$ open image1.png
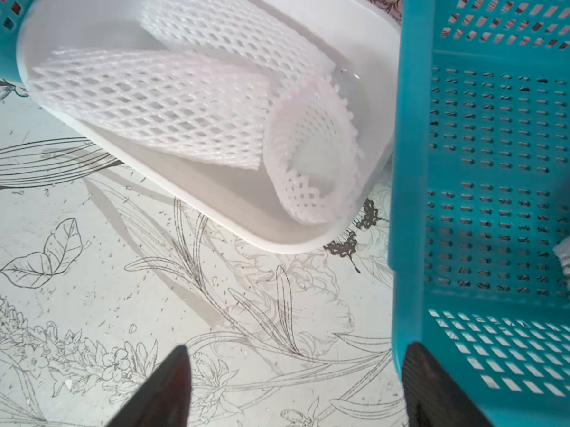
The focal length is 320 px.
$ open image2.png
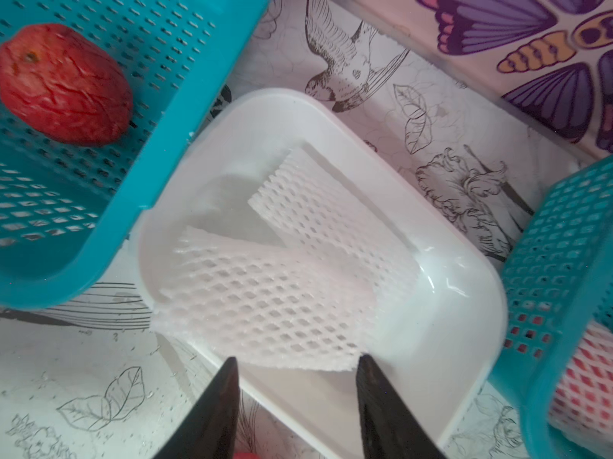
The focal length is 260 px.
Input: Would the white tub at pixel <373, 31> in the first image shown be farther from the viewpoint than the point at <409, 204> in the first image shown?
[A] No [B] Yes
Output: [B]
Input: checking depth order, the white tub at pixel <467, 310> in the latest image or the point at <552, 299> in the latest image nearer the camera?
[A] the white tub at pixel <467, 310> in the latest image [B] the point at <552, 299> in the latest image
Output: [B]
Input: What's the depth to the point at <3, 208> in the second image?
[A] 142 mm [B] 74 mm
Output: [A]
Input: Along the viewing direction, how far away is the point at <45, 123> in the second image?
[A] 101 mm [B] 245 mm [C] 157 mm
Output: [C]
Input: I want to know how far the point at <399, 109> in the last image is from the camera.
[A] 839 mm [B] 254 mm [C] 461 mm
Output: [B]
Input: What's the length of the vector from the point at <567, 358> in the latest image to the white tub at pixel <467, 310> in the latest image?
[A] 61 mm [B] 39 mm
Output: [A]
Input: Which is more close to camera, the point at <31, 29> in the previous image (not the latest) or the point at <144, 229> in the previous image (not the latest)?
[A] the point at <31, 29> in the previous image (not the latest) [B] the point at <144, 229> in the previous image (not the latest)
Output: [A]
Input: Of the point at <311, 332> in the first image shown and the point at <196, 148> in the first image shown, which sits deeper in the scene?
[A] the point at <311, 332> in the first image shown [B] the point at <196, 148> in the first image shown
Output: [A]
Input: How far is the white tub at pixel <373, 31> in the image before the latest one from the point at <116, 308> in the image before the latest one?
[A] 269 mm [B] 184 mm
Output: [A]
